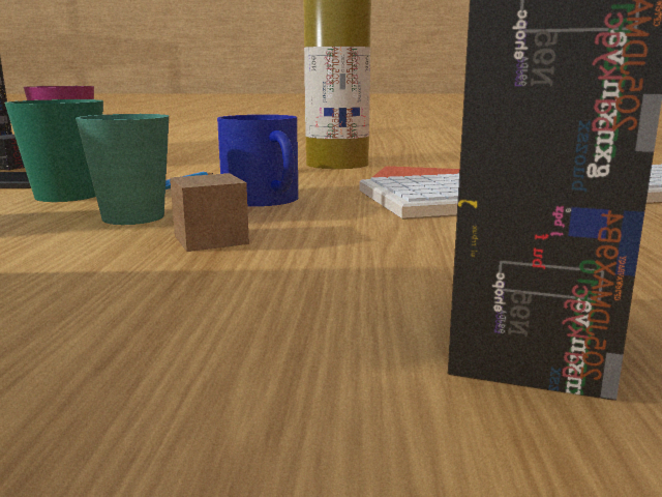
The mug located at (261, 155) and the box located at (552, 188): which is further from the camera? Answer: mug
How much distance separates the camera from the surface at (487, 16)? In m, please. Digits only. Answer: 0.213
Figure out whether the surface at (518, 331) or the cup located at (54, 146) is nearer the camera. Answer: surface at (518, 331)
What's the depth to the surface at (88, 440)? In m, please. Digits only. Answer: 0.211
how far apart the cup located at (54, 146) and the box located at (552, 188)
In m, please. Digits only. Answer: 0.504
Depth of the surface at (596, 362) from the viewer? In m, please. Digits only. Answer: 0.234
